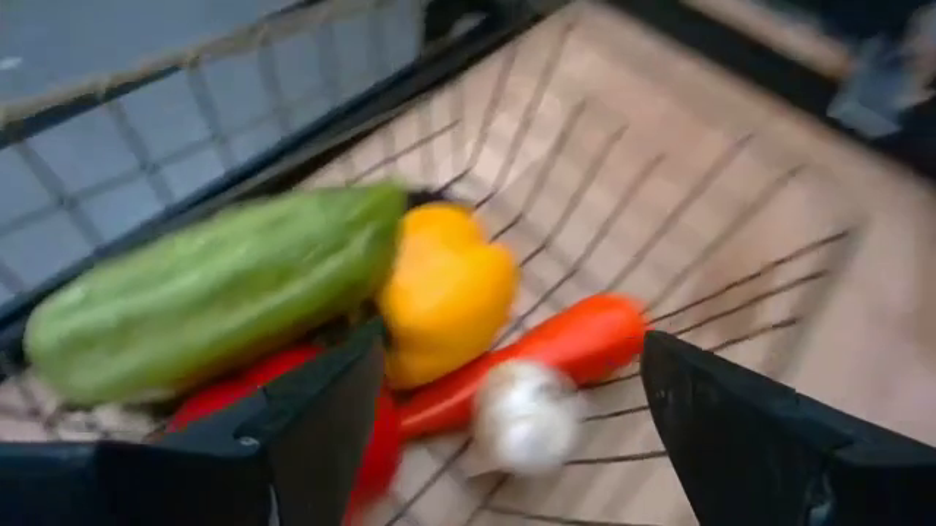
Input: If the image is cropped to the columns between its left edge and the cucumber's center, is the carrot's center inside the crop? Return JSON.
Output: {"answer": "no"}
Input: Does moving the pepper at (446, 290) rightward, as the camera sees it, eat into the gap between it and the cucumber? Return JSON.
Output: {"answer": "no"}
